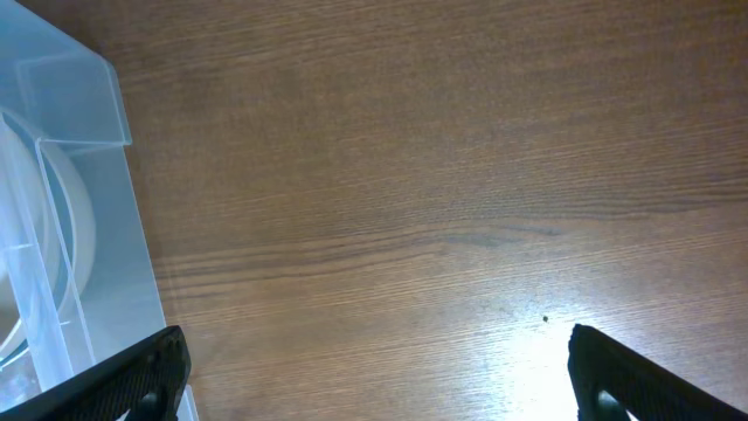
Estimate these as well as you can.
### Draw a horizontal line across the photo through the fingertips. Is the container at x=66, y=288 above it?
yes

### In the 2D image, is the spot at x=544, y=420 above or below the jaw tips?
below

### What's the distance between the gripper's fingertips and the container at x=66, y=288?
0.211 m

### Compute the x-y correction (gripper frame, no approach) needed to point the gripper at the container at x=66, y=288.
0.174 m left, 0.059 m down

